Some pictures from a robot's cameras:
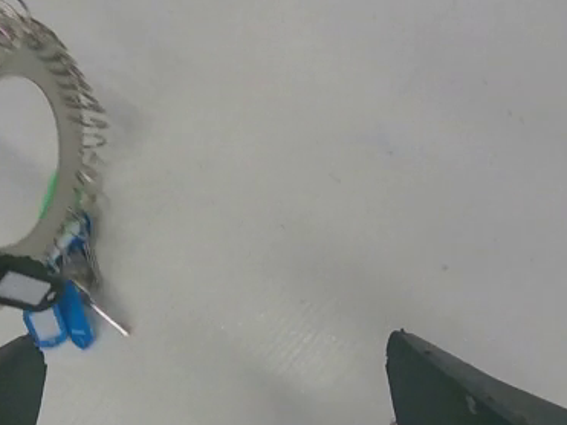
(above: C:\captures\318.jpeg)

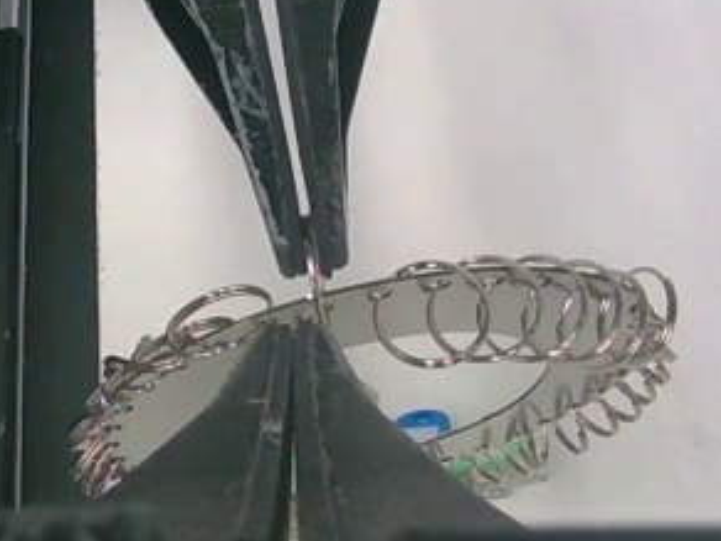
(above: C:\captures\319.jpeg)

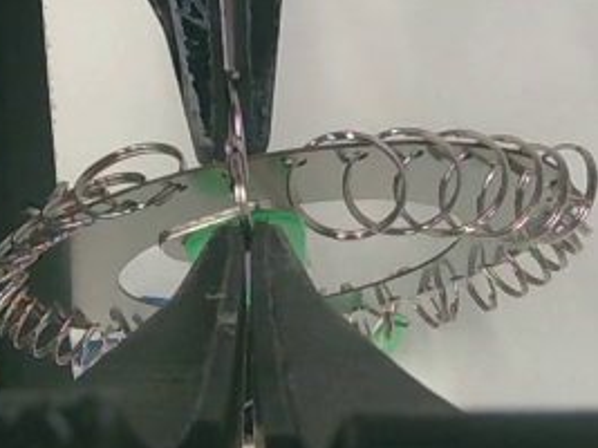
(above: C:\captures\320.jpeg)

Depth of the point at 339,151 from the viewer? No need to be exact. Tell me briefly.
The point at 339,151 sits about 159 millimetres away.

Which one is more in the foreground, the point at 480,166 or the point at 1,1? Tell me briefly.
That's the point at 480,166.

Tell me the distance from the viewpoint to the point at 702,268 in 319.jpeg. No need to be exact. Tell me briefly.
Depth: 404 millimetres.

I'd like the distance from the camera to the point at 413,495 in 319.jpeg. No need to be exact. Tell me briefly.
It's roughly 84 millimetres from the lens.

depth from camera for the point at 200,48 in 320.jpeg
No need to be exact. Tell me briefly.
146 millimetres or so.

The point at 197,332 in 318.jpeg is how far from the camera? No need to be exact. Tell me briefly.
Around 367 millimetres.

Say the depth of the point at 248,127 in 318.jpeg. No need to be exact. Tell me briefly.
Looks like 399 millimetres.

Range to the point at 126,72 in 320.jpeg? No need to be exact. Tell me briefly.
Roughly 380 millimetres from the viewpoint.

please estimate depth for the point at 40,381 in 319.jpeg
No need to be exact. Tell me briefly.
I'd say 388 millimetres.

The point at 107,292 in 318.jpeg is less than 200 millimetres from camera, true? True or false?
false

